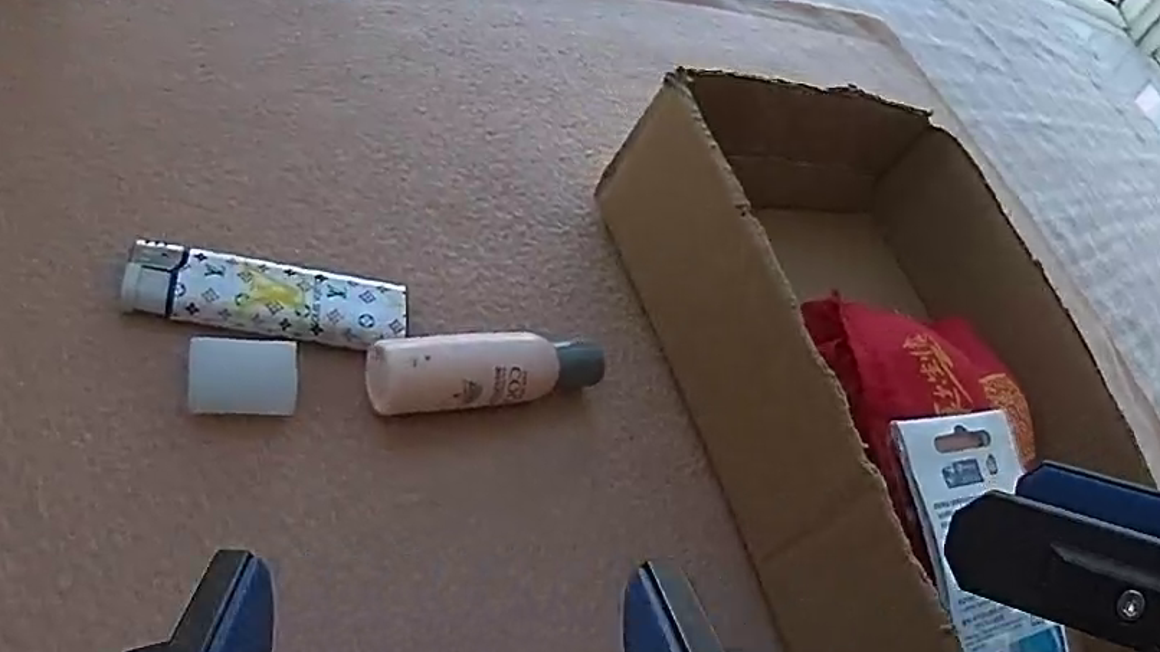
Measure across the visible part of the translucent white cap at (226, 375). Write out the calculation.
True size ≈ 3.0 cm
Opposite edges: (186, 374), (300, 379)
Apparent size = sqrt((300 - 186)^2 + (379 - 374)^2) = 114 px
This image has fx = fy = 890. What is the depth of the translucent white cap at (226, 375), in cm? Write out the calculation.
Distance = focal length * true size / apparent size = 890 * 3.0 / 114 = 23.4 cm
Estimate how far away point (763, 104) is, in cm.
31.3
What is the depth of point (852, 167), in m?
0.36
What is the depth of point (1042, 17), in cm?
87.2
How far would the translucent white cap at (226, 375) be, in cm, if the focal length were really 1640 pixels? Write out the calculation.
Distance = focal length * true size / apparent size = 1640 * 3.0 / 114 = 43.2 cm
